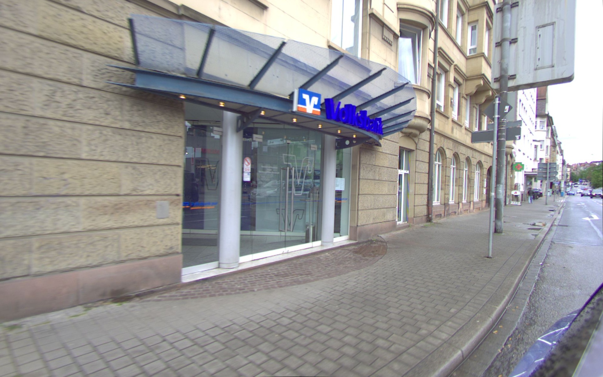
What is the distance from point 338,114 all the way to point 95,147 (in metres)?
3.32

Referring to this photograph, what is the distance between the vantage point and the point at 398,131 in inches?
376

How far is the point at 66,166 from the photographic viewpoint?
3323 millimetres

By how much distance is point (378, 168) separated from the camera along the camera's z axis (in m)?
8.59

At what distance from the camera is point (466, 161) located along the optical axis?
16.6 m

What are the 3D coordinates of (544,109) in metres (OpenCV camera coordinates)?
(42.11, -12.35, 53.10)

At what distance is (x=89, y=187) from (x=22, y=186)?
1.83ft

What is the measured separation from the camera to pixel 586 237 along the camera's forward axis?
1006 cm

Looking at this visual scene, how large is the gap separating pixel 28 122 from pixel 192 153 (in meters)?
5.26

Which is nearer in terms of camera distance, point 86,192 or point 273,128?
point 86,192

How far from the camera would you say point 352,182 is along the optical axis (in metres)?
8.06

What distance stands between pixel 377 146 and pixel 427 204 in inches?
177

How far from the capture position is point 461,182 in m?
15.1

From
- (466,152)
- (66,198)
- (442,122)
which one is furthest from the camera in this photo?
(466,152)

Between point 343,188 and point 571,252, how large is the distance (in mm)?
5496

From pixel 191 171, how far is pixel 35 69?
5.27 metres

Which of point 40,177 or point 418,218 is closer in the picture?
point 40,177

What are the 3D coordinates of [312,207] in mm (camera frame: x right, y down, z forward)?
(415, 593, 8474)

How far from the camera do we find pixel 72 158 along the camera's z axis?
3365 mm

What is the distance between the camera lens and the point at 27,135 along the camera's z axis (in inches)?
121

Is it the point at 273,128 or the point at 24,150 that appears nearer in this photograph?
the point at 24,150

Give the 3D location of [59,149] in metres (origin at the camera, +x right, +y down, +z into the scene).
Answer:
(-2.51, -0.36, 3.29)

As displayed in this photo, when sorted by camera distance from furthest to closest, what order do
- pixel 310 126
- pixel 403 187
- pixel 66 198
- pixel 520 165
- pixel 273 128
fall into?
pixel 520 165, pixel 403 187, pixel 273 128, pixel 310 126, pixel 66 198
